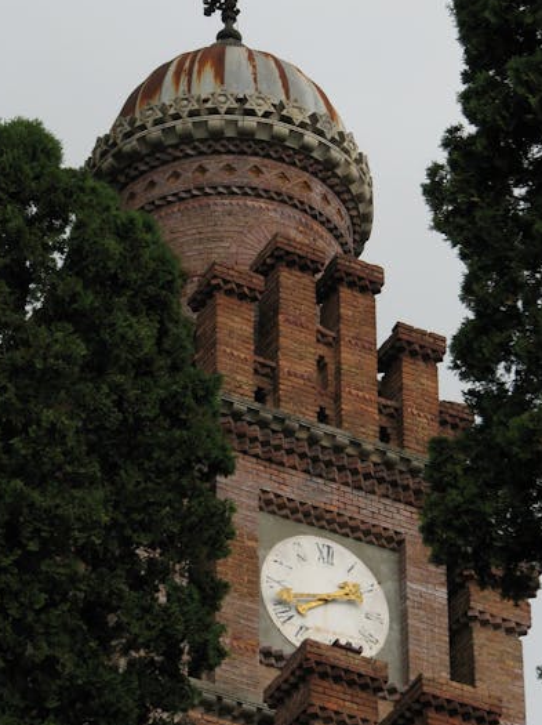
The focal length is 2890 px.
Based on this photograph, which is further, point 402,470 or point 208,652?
point 402,470

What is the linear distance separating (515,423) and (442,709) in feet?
27.2

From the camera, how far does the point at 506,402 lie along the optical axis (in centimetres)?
2182

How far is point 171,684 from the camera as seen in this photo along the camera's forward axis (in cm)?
2343

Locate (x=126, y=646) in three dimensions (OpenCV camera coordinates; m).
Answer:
(-1.17, 2.29, 23.33)

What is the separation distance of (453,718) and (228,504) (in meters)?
5.19

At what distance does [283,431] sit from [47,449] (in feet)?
33.6

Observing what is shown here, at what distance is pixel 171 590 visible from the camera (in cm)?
2384

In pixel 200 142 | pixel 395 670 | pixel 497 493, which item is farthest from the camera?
pixel 200 142

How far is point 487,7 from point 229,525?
4.92 metres

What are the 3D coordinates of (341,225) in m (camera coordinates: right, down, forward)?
(0.95, -1.84, 38.86)

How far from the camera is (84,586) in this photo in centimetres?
2316

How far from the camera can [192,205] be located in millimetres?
37962

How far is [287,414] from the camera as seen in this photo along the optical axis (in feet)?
110

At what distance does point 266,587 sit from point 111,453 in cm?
803

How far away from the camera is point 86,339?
24725 mm

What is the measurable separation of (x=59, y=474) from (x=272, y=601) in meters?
8.62

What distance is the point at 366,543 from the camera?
3323 cm

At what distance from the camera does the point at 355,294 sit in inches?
1411

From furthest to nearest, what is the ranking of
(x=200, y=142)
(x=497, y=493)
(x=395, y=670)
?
(x=200, y=142) → (x=395, y=670) → (x=497, y=493)

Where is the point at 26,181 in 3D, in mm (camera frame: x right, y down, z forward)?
(-2167, -1604, 25673)

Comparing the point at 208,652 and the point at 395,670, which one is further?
the point at 395,670
